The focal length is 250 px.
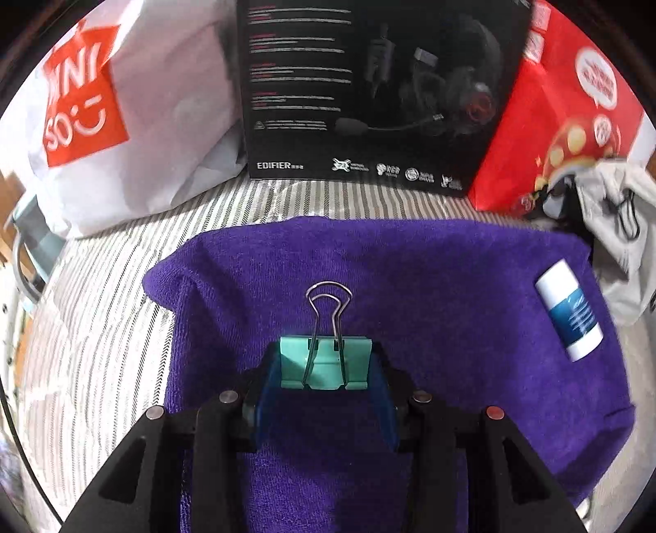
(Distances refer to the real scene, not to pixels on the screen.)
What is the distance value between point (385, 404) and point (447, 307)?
9.1 centimetres

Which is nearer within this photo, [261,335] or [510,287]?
[261,335]

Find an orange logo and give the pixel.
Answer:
[102,140]

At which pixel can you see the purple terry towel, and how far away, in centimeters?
[410,287], 14.7 centimeters

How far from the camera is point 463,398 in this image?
0.115m

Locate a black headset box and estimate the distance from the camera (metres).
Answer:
[369, 90], 0.137 metres

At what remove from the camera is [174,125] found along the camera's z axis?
120 millimetres

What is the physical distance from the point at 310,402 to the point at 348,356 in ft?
0.102

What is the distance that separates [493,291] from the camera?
15.2cm

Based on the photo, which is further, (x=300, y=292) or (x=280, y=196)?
(x=280, y=196)

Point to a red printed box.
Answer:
[566, 107]

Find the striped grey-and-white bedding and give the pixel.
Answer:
[103, 328]

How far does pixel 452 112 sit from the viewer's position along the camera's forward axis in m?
0.142

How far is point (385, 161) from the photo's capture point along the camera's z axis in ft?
0.620

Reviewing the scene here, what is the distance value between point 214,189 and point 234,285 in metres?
0.128

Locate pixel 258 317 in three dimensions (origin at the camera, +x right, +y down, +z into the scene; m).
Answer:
(-0.035, 0.018, 0.129)

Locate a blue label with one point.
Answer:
(570,312)

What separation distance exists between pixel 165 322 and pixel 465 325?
0.189 m

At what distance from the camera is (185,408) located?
0.083m

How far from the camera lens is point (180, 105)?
111 mm

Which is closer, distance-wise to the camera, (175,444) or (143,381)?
(175,444)

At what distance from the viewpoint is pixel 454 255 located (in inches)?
5.79

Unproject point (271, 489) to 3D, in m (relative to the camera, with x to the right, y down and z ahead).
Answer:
(-0.025, 0.097, 0.089)
